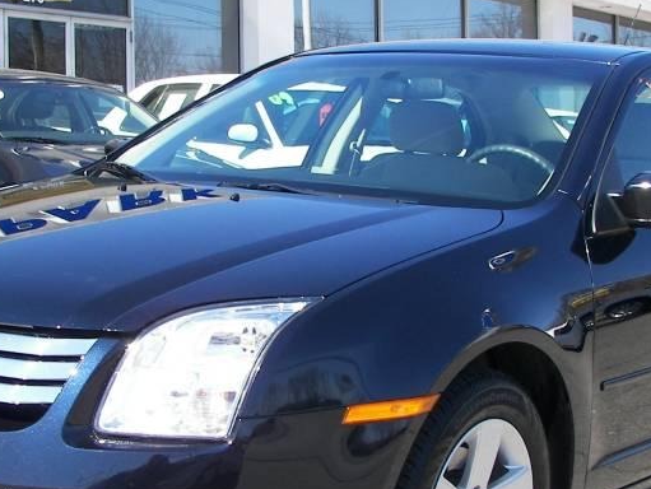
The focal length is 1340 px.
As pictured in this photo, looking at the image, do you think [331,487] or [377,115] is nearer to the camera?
[331,487]

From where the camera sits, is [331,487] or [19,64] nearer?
[331,487]

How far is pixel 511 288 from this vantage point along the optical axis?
3.29 metres

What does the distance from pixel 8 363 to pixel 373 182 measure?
4.79 ft

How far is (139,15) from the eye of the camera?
1751 cm

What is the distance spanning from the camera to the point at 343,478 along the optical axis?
284cm

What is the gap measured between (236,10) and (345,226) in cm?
1594

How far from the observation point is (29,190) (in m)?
4.07

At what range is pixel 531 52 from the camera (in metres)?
4.41

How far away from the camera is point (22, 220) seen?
3509 mm

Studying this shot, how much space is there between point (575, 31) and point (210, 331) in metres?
24.6

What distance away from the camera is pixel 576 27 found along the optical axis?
2659 cm

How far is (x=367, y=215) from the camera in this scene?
3.45 metres

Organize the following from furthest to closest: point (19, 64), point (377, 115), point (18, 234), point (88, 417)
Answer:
1. point (19, 64)
2. point (377, 115)
3. point (18, 234)
4. point (88, 417)

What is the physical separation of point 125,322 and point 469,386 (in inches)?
33.5

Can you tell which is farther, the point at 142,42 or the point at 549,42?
the point at 142,42

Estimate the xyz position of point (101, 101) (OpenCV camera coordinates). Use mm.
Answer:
(-1716, -1097, 10227)

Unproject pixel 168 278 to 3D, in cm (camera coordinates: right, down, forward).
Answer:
(-34, 7, 294)

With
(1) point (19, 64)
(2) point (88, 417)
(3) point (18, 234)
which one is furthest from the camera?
(1) point (19, 64)

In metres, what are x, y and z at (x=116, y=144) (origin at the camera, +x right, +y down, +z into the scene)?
(-0.76, -0.36, 4.85)

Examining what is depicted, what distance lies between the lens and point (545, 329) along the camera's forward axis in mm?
3355

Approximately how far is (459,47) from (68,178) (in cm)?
138

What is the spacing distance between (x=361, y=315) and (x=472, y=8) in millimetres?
21300
